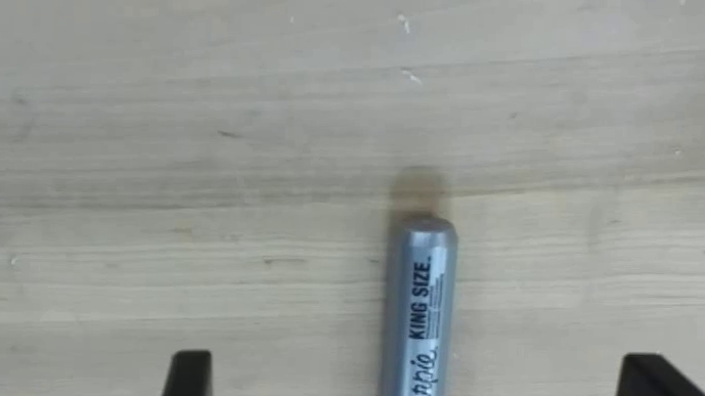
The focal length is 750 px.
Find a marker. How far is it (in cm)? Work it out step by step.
Location: (423, 243)
Endpoints: (382, 379), (444, 385)
Size in pixels = sqrt((444 - 382)^2 + (385 - 379)^2) = 62 px
Actual size ≈ 2.1 cm
Depth = focal length * actual size / size in pixels = 750 * 2.1 / 62 = 25.4 cm
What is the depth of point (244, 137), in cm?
24.7
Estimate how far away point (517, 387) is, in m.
0.28
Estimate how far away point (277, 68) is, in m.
0.24
